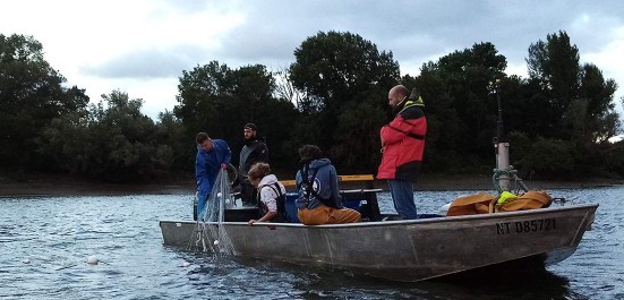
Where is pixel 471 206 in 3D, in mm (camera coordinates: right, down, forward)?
(1917, 684, 9184)

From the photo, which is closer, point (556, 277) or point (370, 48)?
point (556, 277)

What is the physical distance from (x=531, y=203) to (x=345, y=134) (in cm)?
5287

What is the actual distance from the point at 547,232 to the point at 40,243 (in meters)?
11.8

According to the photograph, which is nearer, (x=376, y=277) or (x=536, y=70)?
(x=376, y=277)

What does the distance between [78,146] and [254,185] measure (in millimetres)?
46699

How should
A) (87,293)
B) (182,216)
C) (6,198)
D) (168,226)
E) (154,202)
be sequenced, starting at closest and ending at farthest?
1. (87,293)
2. (168,226)
3. (182,216)
4. (154,202)
5. (6,198)

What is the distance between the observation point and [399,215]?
35.7ft

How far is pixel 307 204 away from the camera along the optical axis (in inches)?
417

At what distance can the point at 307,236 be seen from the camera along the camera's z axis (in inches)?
418

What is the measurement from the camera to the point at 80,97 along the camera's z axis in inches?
2758

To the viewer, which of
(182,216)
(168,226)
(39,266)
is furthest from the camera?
(182,216)

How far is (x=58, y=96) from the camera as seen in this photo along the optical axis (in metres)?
66.8

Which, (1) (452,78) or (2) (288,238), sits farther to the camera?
(1) (452,78)

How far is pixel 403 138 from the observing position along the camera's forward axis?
33.0 feet

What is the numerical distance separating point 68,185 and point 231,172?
45278mm

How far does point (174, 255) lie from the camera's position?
13.8m

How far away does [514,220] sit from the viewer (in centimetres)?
875

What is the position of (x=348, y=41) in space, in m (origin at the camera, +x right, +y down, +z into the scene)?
(3.25, -9.86, 68.35)

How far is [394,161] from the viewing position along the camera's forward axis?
10.1 m

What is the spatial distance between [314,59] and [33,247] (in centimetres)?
5340

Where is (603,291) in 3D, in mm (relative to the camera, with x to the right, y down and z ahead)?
(3460, 1691, 9200)

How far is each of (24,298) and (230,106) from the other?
54290 mm
